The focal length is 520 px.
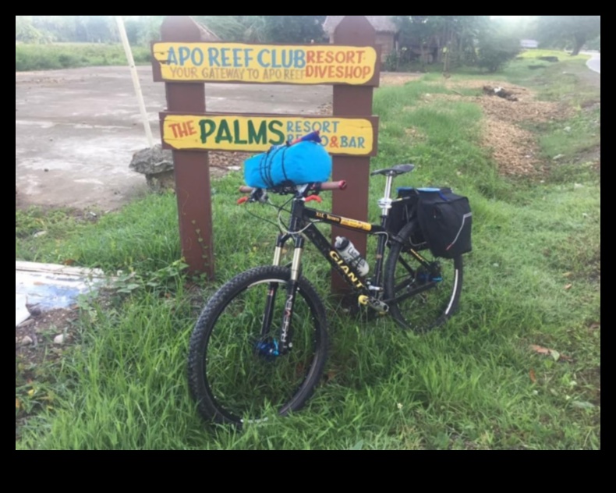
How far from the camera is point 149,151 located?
5734 millimetres

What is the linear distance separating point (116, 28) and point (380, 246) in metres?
4.44

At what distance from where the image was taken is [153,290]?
3.25 meters

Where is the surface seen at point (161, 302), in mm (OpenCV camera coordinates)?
(-889, 337, 3117)

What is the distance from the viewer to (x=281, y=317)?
287 cm

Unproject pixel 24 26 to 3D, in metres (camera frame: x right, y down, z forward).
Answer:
(-11.26, -8.72, 20.47)

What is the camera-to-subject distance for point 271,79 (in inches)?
119

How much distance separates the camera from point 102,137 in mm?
9258

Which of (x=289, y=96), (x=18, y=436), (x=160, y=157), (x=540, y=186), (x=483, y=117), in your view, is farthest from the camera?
(x=289, y=96)

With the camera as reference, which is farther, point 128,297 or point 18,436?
point 128,297

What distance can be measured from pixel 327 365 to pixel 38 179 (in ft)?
17.2

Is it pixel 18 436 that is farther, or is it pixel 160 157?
pixel 160 157

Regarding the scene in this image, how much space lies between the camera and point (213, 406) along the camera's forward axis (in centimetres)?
239

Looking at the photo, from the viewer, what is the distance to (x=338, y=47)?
9.61ft

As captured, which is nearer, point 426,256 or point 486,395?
point 486,395

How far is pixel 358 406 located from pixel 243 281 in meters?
0.84

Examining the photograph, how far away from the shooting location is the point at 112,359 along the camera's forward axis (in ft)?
8.67

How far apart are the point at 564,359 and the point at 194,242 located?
2.40 metres

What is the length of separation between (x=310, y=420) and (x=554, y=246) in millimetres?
3025

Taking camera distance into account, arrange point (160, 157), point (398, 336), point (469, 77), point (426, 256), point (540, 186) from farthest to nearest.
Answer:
point (469, 77)
point (540, 186)
point (160, 157)
point (426, 256)
point (398, 336)

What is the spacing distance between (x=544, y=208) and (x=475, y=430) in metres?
4.00

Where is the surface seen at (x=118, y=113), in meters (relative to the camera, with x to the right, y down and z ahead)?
(-4.50, -3.15, 12.20)

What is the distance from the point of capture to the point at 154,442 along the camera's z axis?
87.0 inches
